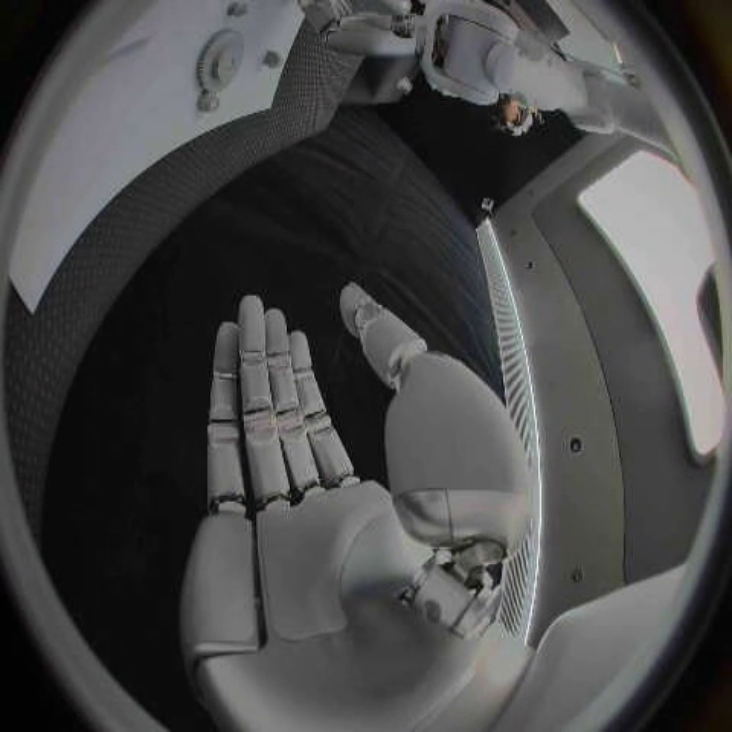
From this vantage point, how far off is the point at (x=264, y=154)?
~0.31 m

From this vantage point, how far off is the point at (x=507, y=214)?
~2.20 m

